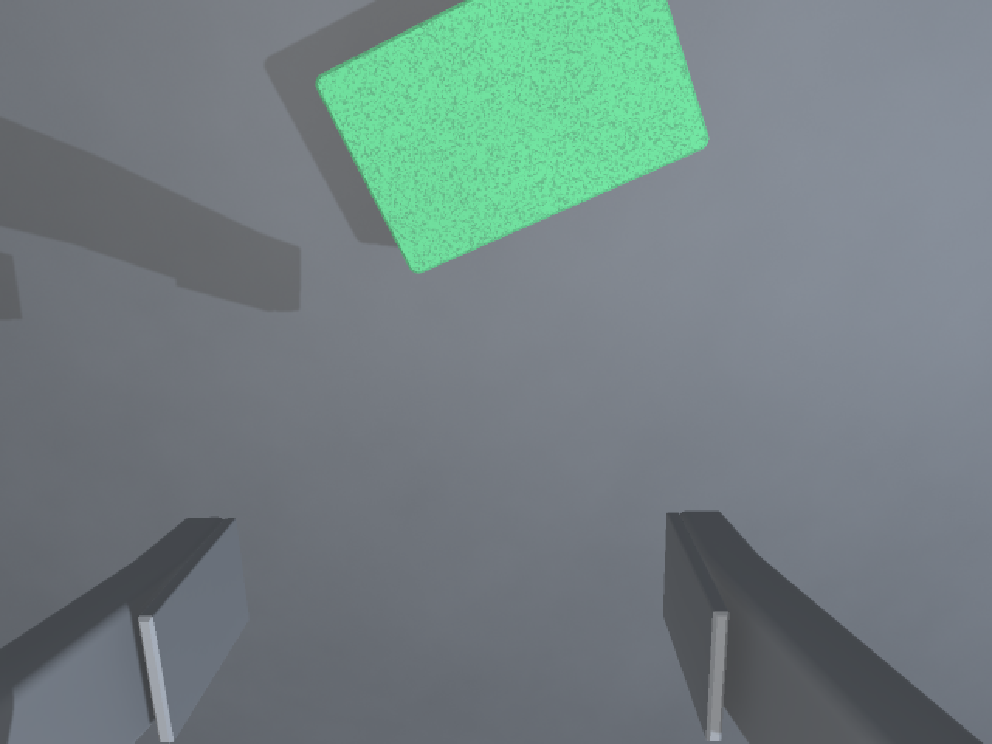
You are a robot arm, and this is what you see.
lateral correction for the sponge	Right.
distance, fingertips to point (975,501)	27.3 cm.
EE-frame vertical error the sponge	Up by 9.4 cm.
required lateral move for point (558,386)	Right.
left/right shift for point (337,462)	Left by 6.2 cm.
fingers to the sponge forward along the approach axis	9.9 cm.
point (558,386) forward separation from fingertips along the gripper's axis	14.7 cm.
